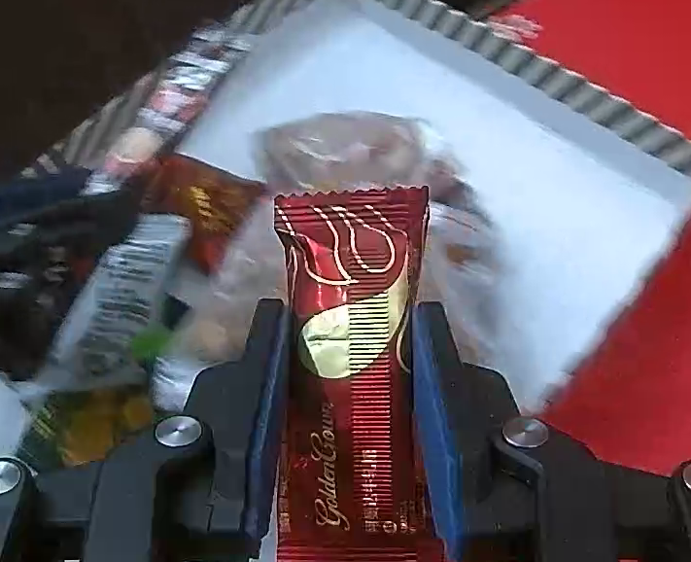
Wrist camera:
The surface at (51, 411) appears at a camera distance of 21.4 centimeters.
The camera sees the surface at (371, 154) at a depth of 19.1 centimeters.
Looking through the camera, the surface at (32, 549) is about 6.9 centimeters away.
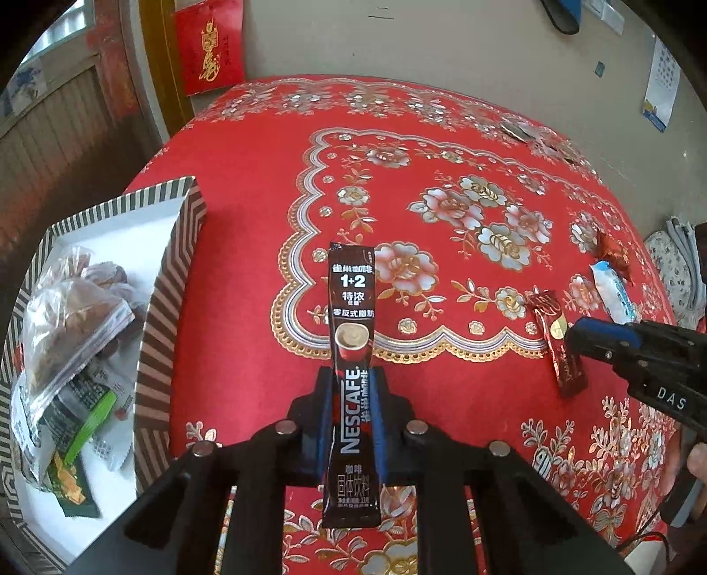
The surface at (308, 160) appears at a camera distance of 24.2 centimeters.
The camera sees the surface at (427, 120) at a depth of 32.1 centimeters.
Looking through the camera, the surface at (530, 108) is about 42.4 centimeters away.
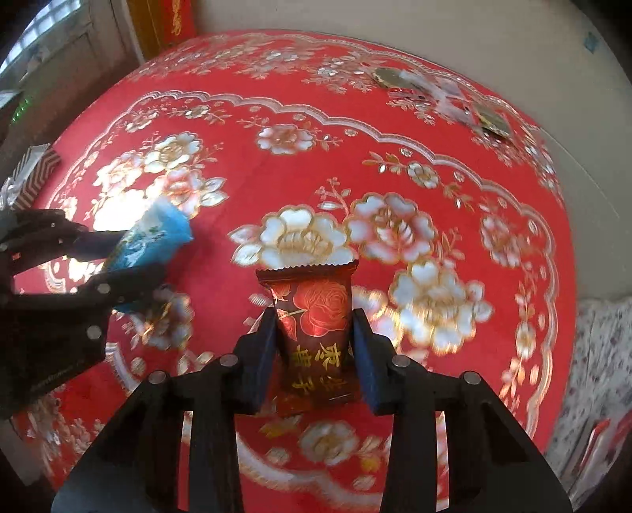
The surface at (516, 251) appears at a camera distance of 14.9 centimeters.
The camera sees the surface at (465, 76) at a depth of 28.8 centimeters.
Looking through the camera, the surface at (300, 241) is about 14.8 centimeters away.
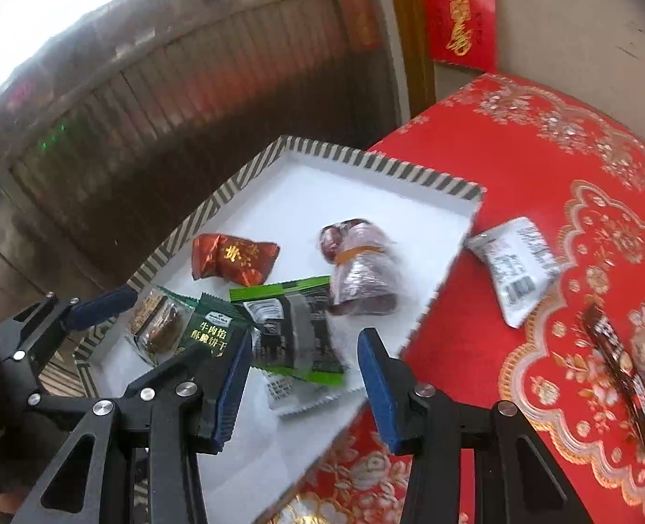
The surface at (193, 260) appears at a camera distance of 22.7 centimeters.
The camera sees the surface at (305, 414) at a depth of 16.4 centimeters.
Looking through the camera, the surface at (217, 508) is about 13.1 centimeters away.
